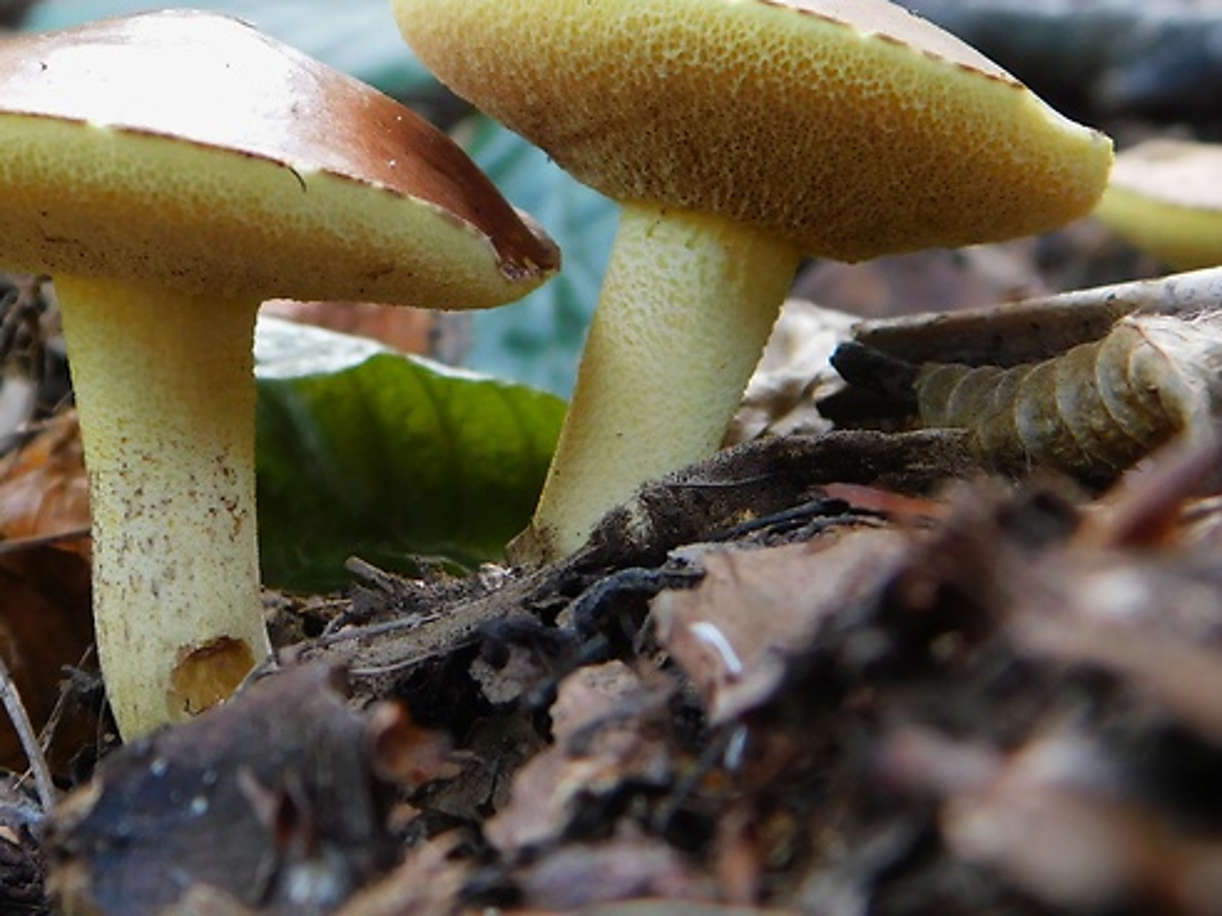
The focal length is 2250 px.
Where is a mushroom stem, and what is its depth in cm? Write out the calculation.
Position in the image: (170, 491)
Opposite edges: (155, 287), (185, 715)
Size in pixels = √((185 - 155)² + (715 - 287)²) = 429 px
Physical size ≈ 3.9 cm
Distance from the camera = focal length · physical size / size in pixels = 2250 · 3.9 / 429 = 20.5 cm
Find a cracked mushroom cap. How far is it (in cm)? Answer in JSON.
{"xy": [167, 170], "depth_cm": 17.3}
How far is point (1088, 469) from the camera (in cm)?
18.9
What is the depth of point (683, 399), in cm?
21.5
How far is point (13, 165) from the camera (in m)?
0.176
